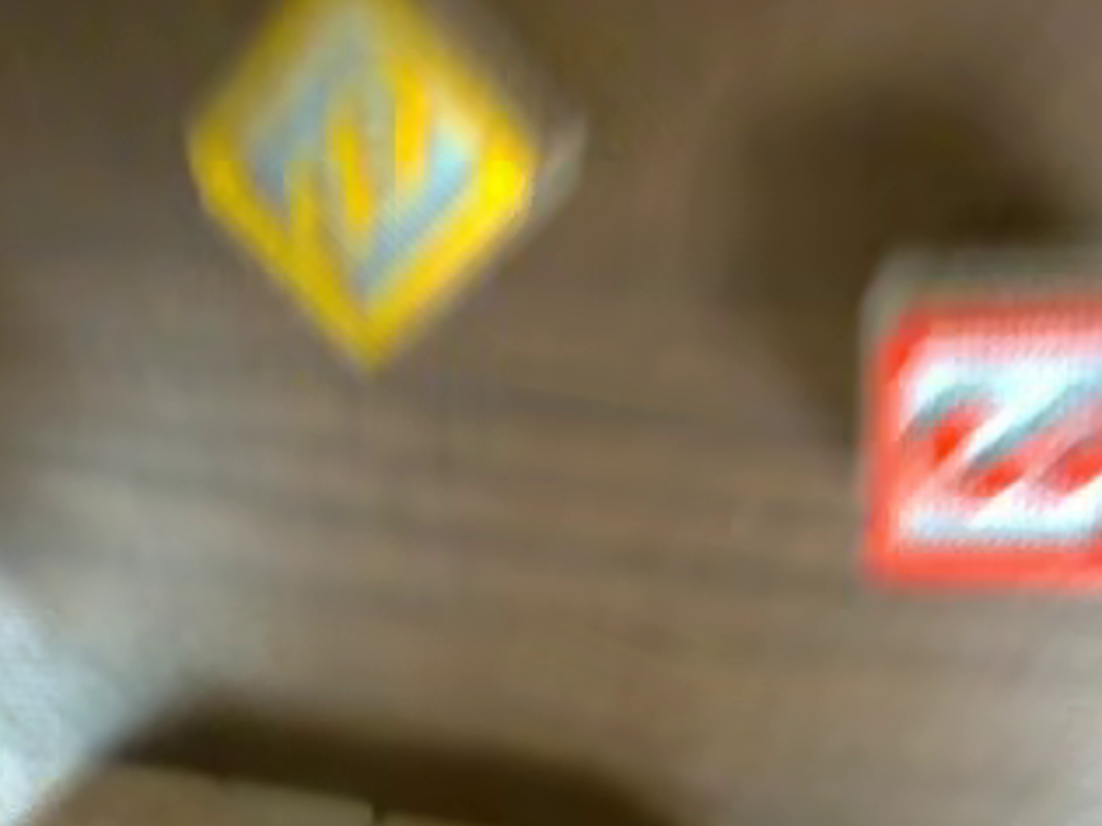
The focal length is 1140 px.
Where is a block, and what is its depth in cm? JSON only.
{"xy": [386, 141], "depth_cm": 12.5}
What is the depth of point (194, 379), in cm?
17.9
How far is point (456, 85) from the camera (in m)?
0.121
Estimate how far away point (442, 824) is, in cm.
20.4
